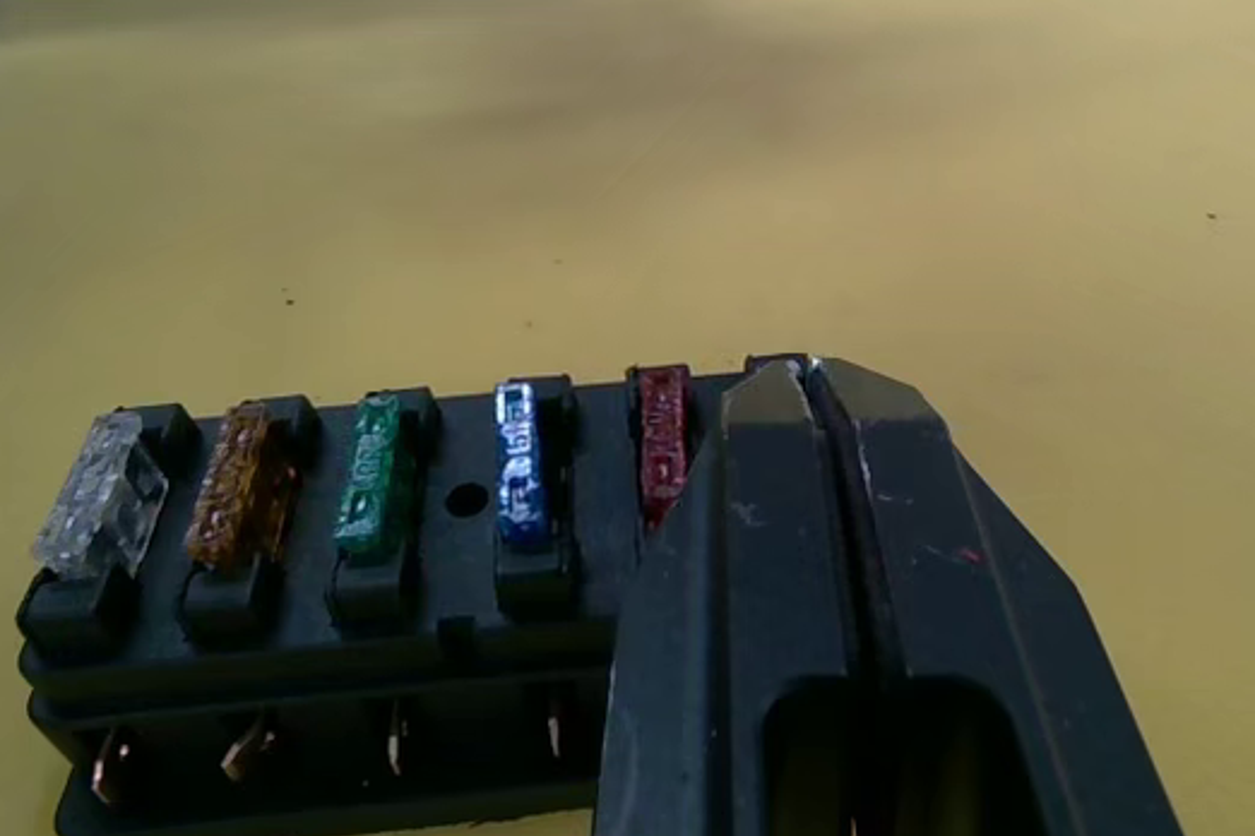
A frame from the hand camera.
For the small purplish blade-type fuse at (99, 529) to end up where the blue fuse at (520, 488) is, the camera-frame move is 5 cm to the right, 0 cm up and 0 cm forward.
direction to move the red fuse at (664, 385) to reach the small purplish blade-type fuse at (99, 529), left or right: left
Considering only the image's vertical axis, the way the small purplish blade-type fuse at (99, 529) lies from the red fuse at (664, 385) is down.
